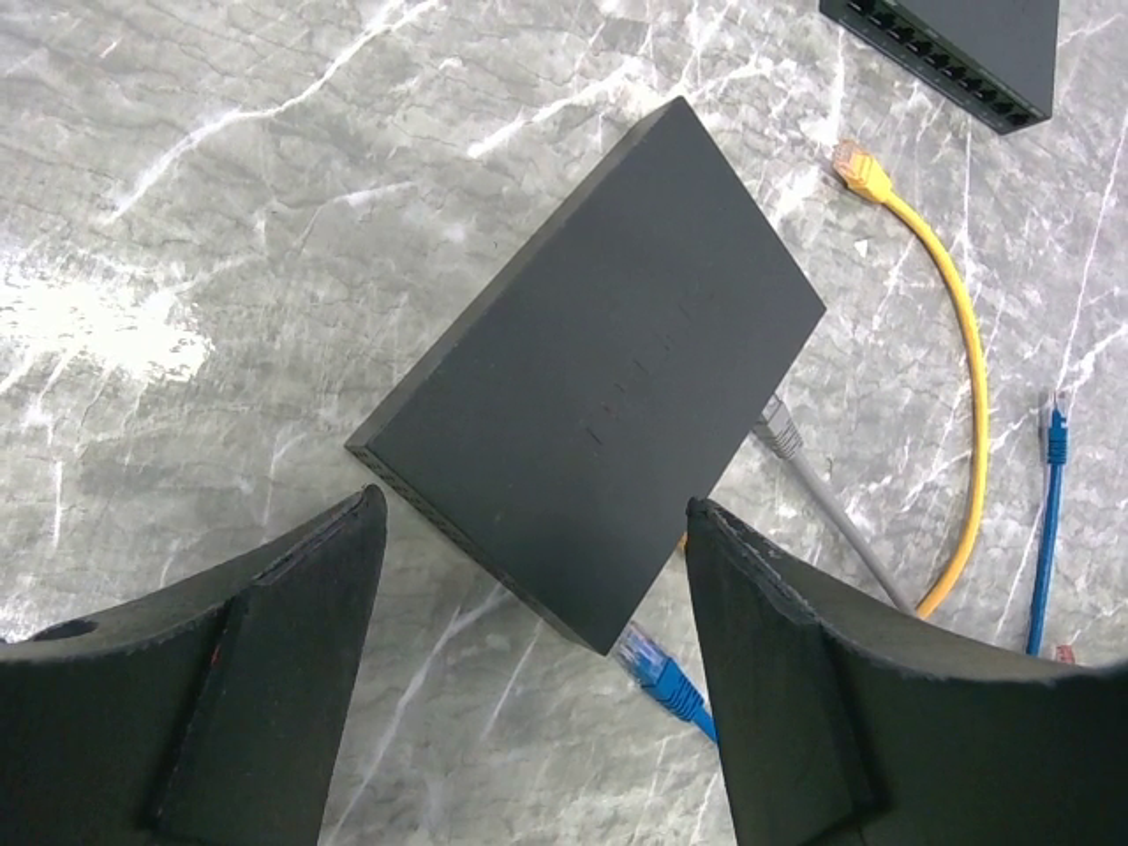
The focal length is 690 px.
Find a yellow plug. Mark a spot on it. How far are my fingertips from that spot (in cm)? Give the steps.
Where the fingertips would meet: at (534, 509), depth: about 14.9 cm
Yellow plug: at (855, 166), depth: about 30.5 cm
Ahead = object depth - fingertip depth = 30.5 - 14.9 = 15.6 cm
Right of the fingertips: about 13.7 cm
Down from the fingertips: about -13.4 cm
Straight-line distance = sqrt(ahead^2 + right^2 + down^2) = sqrt(15.6^2 + 13.7^2 + (-13.4)^2) = 24.7 cm
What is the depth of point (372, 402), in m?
0.20
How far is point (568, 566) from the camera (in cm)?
20.6
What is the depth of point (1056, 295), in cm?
41.6
